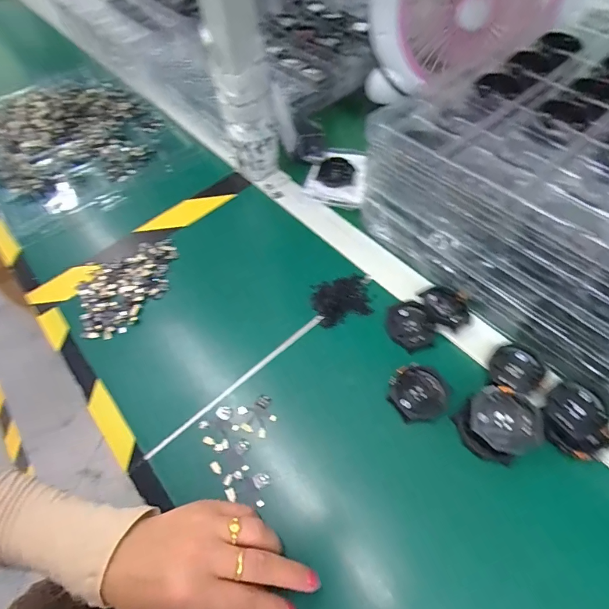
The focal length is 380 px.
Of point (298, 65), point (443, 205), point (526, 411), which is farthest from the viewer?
point (298, 65)

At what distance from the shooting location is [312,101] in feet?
1.889

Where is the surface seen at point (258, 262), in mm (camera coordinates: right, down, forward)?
(-58, -53, 474)

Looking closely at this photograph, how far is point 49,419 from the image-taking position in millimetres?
1246

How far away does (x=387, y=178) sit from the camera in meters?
0.392

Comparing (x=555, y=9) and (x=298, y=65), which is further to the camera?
(x=298, y=65)

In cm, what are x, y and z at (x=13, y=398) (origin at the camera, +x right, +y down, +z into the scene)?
(-97.3, 31.6, 125.7)

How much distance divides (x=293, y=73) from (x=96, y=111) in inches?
12.95

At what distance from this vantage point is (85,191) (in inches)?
20.74

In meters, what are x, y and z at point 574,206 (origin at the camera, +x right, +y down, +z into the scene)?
(0.228, -0.083, 0.318)

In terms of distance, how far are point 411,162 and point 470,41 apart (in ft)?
0.953

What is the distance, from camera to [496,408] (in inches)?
12.40

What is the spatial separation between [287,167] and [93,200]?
0.875 feet

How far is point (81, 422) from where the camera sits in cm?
125.6

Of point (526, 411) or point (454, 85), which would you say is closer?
point (526, 411)

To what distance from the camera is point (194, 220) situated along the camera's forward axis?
19.10 inches

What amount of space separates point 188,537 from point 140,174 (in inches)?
18.67

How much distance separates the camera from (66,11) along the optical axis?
82.9 cm

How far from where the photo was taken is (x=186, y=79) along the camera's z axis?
2.051 ft

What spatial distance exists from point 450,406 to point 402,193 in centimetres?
21.4

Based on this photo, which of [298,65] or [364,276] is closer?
[364,276]

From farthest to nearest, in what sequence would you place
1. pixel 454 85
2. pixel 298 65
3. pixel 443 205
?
1. pixel 298 65
2. pixel 454 85
3. pixel 443 205

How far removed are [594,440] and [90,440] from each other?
4.446ft
